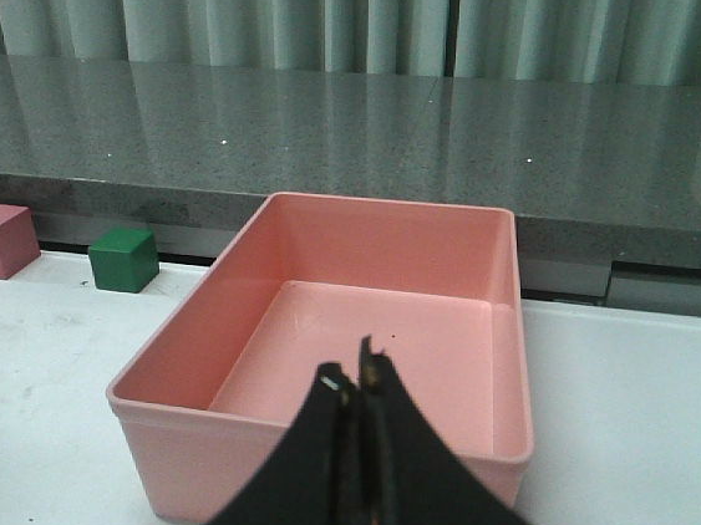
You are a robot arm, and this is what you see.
Comparing how far the spot at pixel (174,482) and the spot at pixel (421,285) are from the camera, the farther is the spot at pixel (421,285).
The spot at pixel (21,166) has a depth from the camera of 704mm.
By my estimate, the spot at pixel (55,29) is 1319mm from the camera.
The spot at pixel (387,21) and the spot at pixel (362,194) differ in depth, and the closer of them is the spot at pixel (362,194).
By my estimate, the spot at pixel (111,370) is 533mm from the camera.
distance from the spot at pixel (55,29) to the spot at pixel (174,482) is roughly 1258mm
The actual distance between the spot at pixel (387,21) and the spot at pixel (21,166) is close to 712mm.
